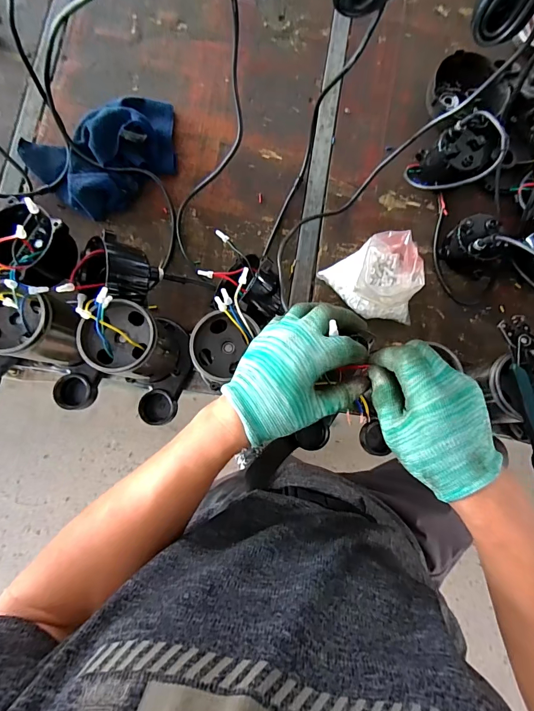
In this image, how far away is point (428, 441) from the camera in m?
0.29

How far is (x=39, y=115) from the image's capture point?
26.42 inches

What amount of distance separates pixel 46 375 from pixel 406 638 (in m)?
0.80

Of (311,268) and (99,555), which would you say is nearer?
(99,555)

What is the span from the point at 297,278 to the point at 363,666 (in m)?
0.54

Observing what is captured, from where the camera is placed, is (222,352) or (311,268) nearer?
(222,352)

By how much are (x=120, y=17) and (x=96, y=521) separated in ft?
2.88

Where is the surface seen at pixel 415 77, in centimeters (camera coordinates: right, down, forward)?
(29.1, -54.5, 69.5)

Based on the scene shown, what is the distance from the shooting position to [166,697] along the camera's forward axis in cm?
19.8

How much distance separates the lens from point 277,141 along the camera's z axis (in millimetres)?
681

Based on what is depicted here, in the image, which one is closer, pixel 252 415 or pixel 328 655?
pixel 328 655

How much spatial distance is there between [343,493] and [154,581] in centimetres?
23.7

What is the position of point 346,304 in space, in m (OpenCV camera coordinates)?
(0.136, -0.088, 0.625)

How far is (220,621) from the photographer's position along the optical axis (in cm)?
24.4

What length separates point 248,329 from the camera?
0.46 meters

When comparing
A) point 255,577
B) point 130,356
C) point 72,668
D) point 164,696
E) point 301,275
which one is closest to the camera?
point 164,696

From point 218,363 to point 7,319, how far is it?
265 millimetres

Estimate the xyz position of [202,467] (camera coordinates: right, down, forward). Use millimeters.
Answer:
(-56, 98, 333)

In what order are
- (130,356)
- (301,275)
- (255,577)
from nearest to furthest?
(255,577), (130,356), (301,275)

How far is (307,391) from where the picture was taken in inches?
13.04

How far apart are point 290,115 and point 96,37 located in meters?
0.39

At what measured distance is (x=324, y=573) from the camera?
292mm

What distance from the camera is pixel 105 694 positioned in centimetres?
20.5
